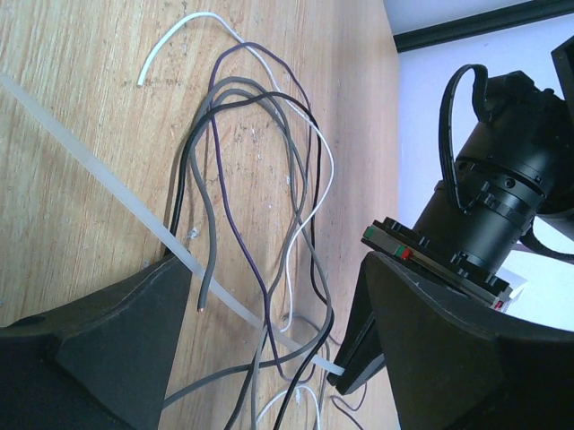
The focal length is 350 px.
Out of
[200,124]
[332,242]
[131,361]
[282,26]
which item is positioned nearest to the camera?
[131,361]

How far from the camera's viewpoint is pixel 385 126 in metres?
0.589

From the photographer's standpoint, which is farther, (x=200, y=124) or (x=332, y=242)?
(x=332, y=242)

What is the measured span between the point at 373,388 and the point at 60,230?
1.492ft

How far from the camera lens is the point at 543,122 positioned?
0.654 ft

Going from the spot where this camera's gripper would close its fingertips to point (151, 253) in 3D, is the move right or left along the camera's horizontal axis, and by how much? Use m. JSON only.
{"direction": "left", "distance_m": 0.050}

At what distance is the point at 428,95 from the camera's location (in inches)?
29.78

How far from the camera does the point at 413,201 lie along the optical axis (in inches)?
28.68

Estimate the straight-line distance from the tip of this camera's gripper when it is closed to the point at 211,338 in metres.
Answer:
0.058

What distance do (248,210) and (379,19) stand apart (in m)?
0.536

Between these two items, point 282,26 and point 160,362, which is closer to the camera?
point 160,362

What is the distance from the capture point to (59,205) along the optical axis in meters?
0.109

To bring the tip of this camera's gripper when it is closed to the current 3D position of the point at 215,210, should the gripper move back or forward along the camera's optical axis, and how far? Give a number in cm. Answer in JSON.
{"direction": "forward", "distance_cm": 3.0}

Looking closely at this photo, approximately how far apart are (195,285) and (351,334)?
3.87 inches

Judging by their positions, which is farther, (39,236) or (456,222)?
(456,222)

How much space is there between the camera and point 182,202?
0.514ft

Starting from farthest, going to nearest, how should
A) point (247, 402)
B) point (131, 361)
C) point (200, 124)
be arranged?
point (247, 402)
point (200, 124)
point (131, 361)

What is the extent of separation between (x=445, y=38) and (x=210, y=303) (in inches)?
31.85

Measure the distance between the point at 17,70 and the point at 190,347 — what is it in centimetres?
12.2

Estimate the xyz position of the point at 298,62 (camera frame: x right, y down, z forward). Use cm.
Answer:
(0.7, -12.2, 27.7)

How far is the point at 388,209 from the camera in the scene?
23.33 inches

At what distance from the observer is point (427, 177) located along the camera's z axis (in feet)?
2.375

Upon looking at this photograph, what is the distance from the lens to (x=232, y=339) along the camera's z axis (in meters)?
0.188

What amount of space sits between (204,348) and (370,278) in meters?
0.086

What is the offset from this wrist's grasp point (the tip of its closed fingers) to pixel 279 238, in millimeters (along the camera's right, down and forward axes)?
(-1, -3, 91)

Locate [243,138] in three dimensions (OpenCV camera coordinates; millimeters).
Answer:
(-26, -46, 204)

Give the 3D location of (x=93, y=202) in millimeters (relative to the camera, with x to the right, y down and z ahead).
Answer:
(-66, -5, 119)
